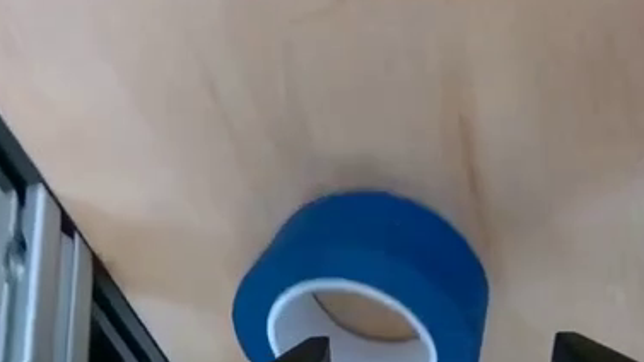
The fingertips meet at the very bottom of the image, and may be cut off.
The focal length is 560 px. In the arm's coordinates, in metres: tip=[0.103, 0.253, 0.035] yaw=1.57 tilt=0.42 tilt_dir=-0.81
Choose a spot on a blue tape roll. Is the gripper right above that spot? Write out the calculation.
Blue tape roll: pixel (362, 243)
Spot straight below the gripper: (455, 309)
Offset right in the picture: about -0.021 m
Offset up in the picture: about 0.011 m
Picture right, in the arm's axes = (cos(yaw), sin(yaw)) = (cos(1.57), sin(1.57)) = (0.001, 1.000)
Picture up, in the arm's axes = (-sin(yaw), cos(yaw)) = (-1.000, 0.001)
Move = offset right * picture right + offset up * picture up = -0.021 * (0.001, 1.000) + 0.011 * (-1.000, 0.001) = (-0.011, -0.021) m
Target = tip + move = (0.103, 0.253) + (-0.011, -0.021) = (0.092, 0.232) m
Length of the move = sqrt((-0.011)^2 + (-0.021)^2) = 0.024 m
Lined up (within 0.02 m)? 0.024 >= 0.02, so no
